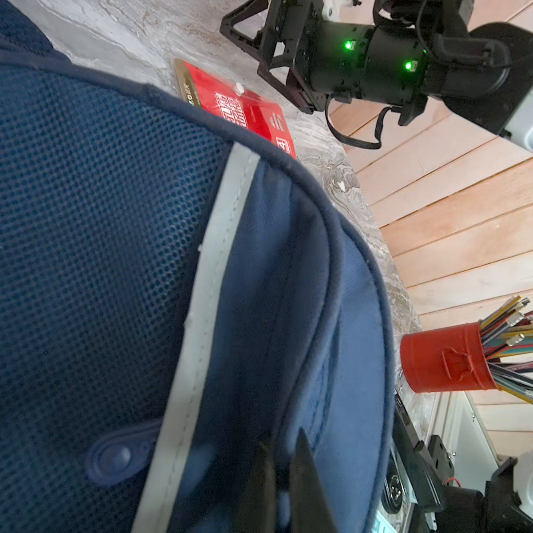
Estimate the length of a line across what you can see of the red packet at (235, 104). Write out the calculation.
True span: about 15.4 cm
Opposite edges: (177, 74), (288, 132)
Apparent span = sqrt((288 - 177)^2 + (132 - 74)^2) = 125 px
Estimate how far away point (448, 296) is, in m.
0.619
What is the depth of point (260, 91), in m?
0.403
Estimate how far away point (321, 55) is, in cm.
28.7
